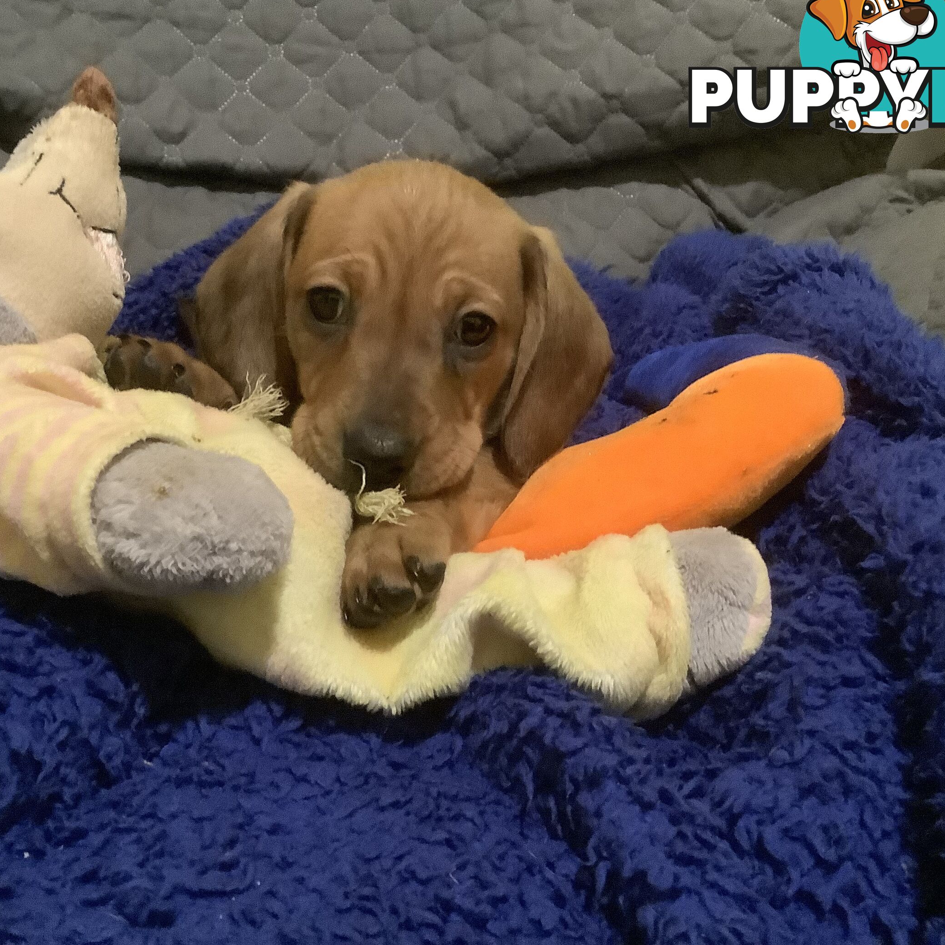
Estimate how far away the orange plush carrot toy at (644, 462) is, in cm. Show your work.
Endpoints: (478, 551), (830, 367)
Real span: about 15.4 cm
Apparent span = sqrt((830 - 478)^2 + (551 - 367)^2) = 397 px
Focal length: about 1050 px
Depth = focal length * real span / apparent span = 1050 * 15.4 / 397 = 40.7 cm
